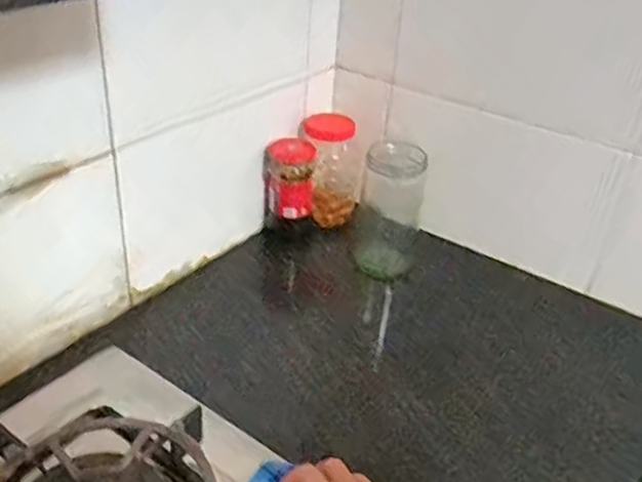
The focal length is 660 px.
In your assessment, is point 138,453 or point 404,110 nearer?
point 138,453

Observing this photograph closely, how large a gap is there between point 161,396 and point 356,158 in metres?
0.451

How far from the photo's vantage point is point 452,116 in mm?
952

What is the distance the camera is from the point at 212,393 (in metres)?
0.908

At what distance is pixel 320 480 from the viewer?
0.541m

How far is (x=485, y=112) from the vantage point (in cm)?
89.9

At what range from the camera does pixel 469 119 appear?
92.6cm

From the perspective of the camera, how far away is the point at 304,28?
90.5cm

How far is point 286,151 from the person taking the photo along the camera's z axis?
0.886 m

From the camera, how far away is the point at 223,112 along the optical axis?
940mm

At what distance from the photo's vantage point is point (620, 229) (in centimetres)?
88.7

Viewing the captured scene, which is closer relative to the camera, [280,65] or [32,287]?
[32,287]

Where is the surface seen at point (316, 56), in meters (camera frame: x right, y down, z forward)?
(-0.007, -0.264, 0.946)

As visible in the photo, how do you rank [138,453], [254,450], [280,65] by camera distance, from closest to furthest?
[138,453] < [254,450] < [280,65]

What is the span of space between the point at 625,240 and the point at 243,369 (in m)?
0.553

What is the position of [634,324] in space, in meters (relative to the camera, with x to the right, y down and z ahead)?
(0.393, 0.105, 0.829)

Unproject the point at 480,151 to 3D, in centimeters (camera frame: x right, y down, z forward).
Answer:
(23.3, -13.1, 96.6)

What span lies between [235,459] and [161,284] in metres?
0.303

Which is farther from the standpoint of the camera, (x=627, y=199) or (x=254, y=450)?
(x=627, y=199)

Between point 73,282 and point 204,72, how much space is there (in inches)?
13.85

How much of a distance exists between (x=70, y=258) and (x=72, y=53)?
21.1 cm

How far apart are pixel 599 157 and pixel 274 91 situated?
445 millimetres

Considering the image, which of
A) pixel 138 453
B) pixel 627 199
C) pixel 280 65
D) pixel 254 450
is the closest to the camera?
pixel 138 453
